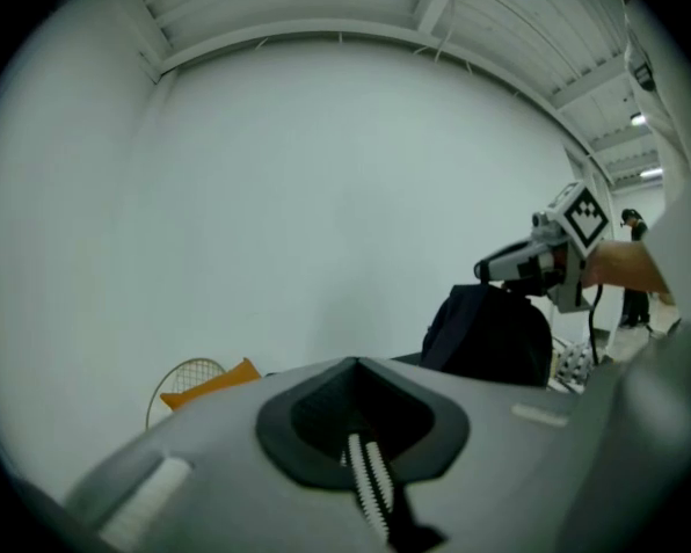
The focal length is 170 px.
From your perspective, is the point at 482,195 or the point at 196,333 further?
the point at 482,195

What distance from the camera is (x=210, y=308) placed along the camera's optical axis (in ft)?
2.463

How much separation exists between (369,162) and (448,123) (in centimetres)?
75.6

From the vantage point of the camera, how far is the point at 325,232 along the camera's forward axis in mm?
811

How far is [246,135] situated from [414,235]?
109.0 cm

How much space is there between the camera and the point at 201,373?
763 mm

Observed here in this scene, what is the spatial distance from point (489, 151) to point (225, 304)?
6.587 feet

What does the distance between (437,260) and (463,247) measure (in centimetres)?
20.0

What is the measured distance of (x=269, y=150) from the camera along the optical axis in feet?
2.506

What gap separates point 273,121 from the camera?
75.8 cm

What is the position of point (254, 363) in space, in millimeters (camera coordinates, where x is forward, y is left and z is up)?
(774, 458, -440)

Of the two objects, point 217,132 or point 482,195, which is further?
point 482,195

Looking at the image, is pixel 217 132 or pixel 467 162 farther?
pixel 467 162

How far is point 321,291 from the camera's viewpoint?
2.660ft

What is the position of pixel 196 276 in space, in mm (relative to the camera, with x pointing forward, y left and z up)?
(735, 758, -2)

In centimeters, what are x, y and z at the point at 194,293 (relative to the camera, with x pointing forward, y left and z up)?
(73.6, 77.7, -9.2)

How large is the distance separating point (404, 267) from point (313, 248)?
454 mm

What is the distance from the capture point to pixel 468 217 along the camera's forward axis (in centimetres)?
89.4

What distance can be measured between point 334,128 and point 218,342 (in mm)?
1317

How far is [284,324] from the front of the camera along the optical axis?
0.794 m

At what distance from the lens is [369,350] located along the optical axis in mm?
816
